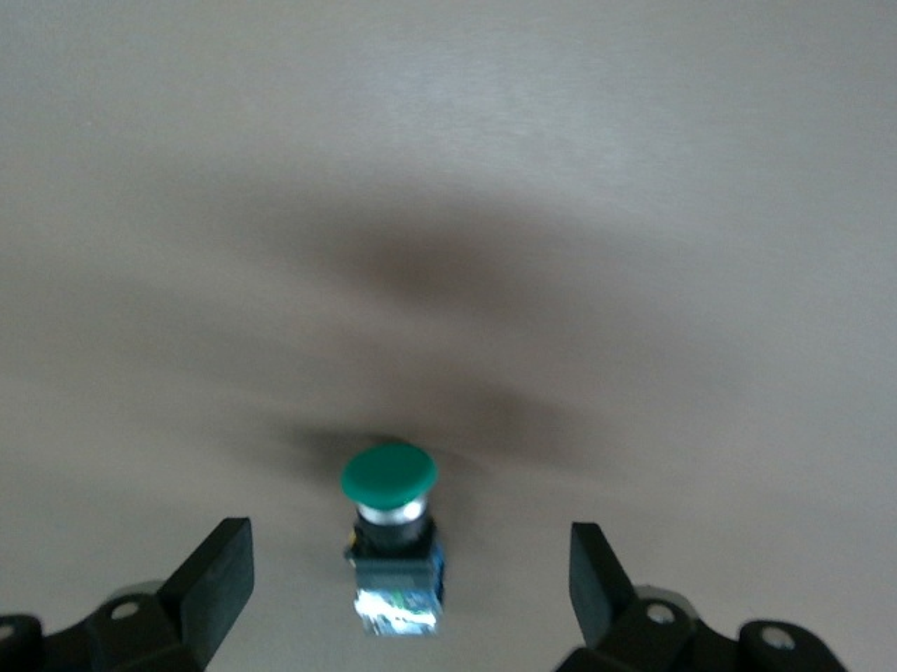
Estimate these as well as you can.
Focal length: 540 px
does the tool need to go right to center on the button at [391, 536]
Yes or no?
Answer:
no
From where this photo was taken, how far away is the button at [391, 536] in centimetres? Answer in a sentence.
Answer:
The range from the camera to the button at [391, 536] is 21.6 cm.
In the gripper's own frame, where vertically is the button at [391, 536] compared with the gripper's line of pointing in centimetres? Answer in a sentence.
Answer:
On the wrist cam picture, the button at [391, 536] is away from where the fingers aim, vertically, by 2.5 cm down.
